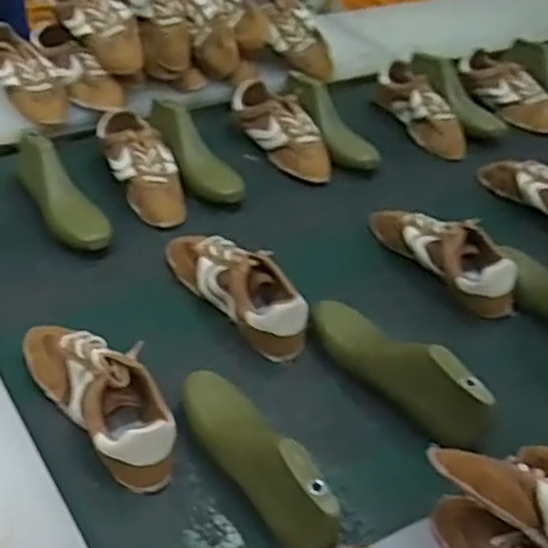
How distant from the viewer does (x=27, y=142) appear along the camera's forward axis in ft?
3.431

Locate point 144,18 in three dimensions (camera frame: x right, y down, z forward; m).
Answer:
(-0.221, -0.423, 1.237)

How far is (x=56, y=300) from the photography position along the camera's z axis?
34.52 inches

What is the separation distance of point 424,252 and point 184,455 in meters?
0.481

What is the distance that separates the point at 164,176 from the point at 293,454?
0.571m

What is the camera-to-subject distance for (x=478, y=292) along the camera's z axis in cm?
96.7

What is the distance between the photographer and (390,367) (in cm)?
83.4

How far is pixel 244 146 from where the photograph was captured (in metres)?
1.287

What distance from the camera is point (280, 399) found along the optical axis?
83.5 centimetres

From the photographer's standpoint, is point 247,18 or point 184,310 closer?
point 184,310

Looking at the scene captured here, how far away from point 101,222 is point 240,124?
39.1 centimetres

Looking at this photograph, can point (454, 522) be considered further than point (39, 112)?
No

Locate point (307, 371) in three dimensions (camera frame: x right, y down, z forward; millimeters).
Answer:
(39, 118, 861)

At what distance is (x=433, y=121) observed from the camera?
54.26 inches

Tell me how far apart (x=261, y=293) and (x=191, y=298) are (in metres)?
0.092

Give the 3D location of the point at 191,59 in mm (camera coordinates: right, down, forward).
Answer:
(-151, -372, 1303)

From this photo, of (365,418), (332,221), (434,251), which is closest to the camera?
(365,418)

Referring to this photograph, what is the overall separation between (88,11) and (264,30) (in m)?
0.313

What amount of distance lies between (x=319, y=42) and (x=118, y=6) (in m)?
0.375

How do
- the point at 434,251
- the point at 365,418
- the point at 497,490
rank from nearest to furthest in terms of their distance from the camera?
1. the point at 497,490
2. the point at 365,418
3. the point at 434,251

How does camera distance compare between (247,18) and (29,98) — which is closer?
(29,98)

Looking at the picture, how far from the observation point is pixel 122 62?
1202mm

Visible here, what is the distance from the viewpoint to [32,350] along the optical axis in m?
0.771
